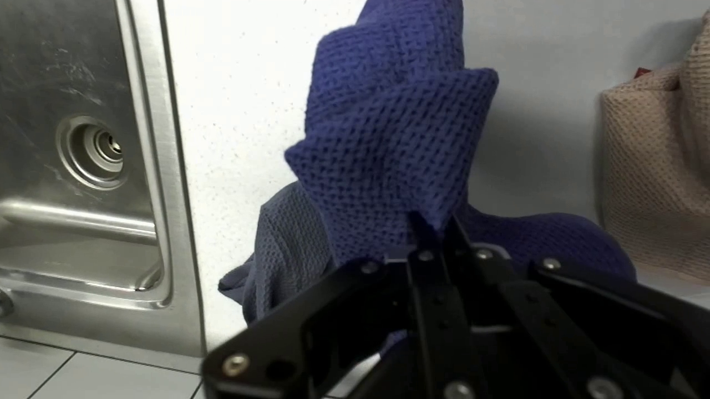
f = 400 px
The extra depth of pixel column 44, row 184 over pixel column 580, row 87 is 11.6 inches.
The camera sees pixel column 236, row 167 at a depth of 16.8 inches.
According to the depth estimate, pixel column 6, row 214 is 24.8 inches from the camera.
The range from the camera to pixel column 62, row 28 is 20.7 inches.
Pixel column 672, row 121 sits 12.1 inches from the camera.
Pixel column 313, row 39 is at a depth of 14.2 inches.
